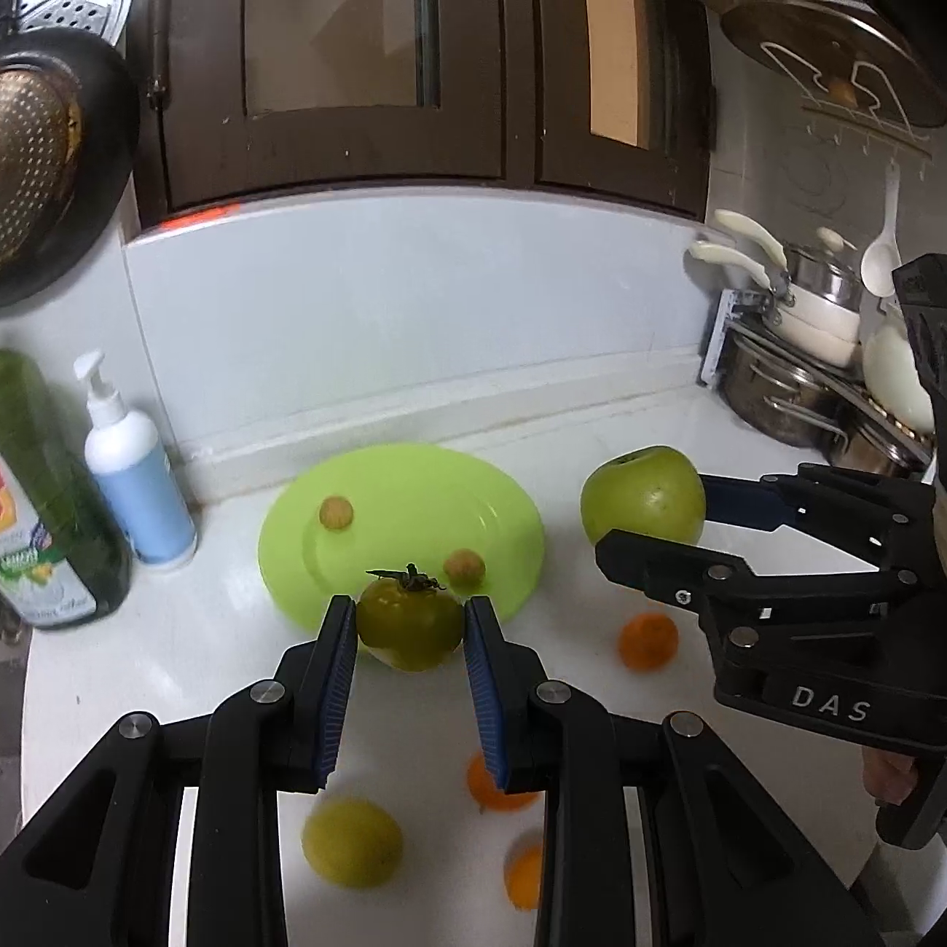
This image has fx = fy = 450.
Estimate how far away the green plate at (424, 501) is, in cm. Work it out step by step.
Physical size ≈ 22.0 cm
Edge pixels: (258, 545), (541, 524)
Size in the image = √((541 − 258)² + (545 − 524)²) = 284 px
Distance = focal length × physical size / size in the image = 450 × 22.0 / 284 = 34.9 cm
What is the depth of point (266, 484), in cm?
41.0
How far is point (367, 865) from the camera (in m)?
0.148
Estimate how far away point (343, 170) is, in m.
0.328
